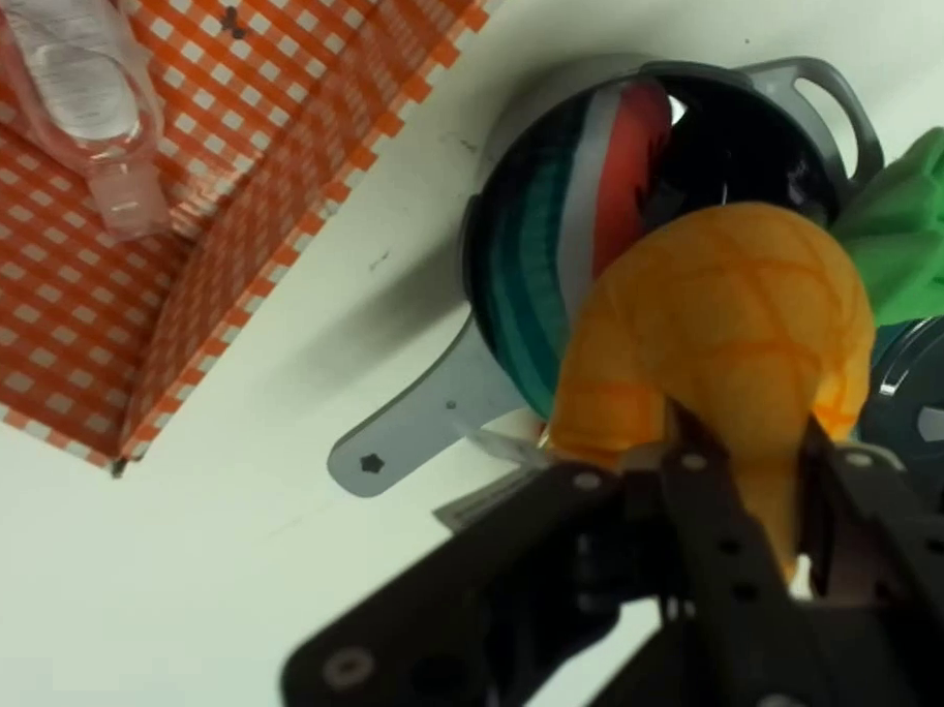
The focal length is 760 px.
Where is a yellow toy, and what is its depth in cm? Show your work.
Position in the image: (727, 328)
Edge pixels: (586, 303), (855, 419)
Apparent span = √((855 − 586)² + (419 − 303)²) = 293 px
Physical span ≈ 6.3 cm
Depth = focal length × physical span / apparent span = 760 × 6.3 / 293 = 16.3 cm
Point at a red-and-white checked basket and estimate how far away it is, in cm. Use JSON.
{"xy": [83, 323], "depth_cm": 22.4}
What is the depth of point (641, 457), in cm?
13.6
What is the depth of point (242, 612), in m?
0.360
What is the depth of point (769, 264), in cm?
16.0
